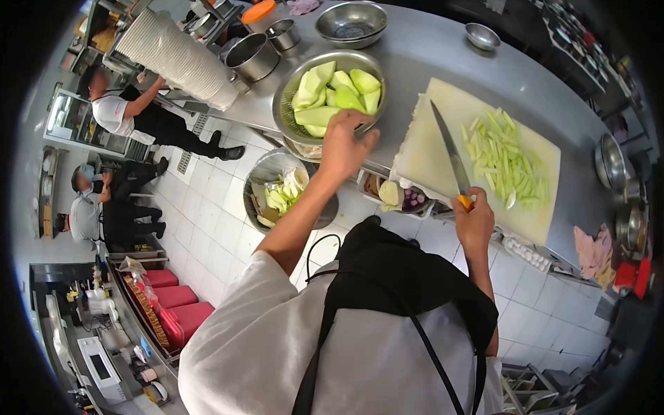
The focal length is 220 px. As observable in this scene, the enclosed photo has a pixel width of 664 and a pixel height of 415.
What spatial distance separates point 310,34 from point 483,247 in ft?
2.871

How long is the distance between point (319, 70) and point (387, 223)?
101.5 centimetres

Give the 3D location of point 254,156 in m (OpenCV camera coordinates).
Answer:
(-0.662, -0.435, 1.717)

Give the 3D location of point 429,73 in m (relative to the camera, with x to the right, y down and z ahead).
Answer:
(0.274, -0.382, 0.475)

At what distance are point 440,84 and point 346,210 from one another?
1.041 meters

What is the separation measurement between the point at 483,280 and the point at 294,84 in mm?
652

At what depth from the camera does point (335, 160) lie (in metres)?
0.327

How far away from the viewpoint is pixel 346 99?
0.484 metres

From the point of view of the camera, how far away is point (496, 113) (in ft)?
1.324

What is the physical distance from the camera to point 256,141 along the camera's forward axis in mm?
1734

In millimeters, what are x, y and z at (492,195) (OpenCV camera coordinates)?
(377, -30, 401)

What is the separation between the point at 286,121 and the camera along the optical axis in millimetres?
511

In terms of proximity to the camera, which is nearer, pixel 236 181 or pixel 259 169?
pixel 259 169

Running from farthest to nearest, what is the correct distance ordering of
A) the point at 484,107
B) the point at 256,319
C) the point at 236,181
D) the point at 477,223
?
the point at 236,181 > the point at 484,107 > the point at 477,223 > the point at 256,319

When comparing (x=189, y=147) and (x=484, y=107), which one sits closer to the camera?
(x=484, y=107)

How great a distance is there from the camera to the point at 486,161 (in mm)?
411

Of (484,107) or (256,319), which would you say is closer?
(256,319)

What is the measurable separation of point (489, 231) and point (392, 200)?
26.59 inches

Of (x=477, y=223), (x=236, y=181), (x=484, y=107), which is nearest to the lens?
(x=477, y=223)

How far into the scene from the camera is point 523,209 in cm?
37.3

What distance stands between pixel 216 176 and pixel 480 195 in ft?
6.382

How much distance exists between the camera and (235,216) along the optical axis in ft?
5.440

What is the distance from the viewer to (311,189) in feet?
1.122
